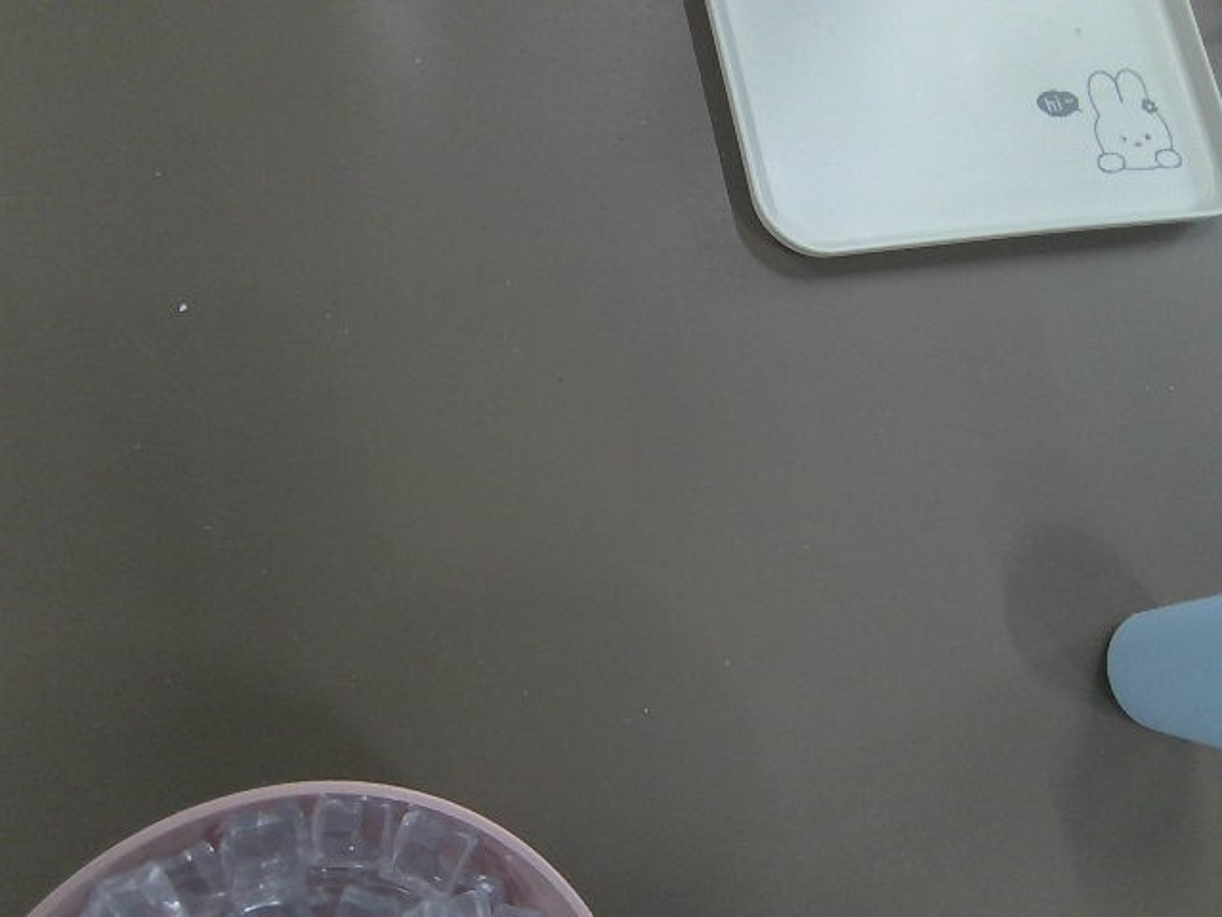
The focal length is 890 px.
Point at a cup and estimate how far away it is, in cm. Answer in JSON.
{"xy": [1175, 667], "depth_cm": 39.7}
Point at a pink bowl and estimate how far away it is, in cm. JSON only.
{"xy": [304, 789], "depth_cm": 28.0}
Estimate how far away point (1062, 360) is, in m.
0.465
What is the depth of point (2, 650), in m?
0.330
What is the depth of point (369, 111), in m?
0.402
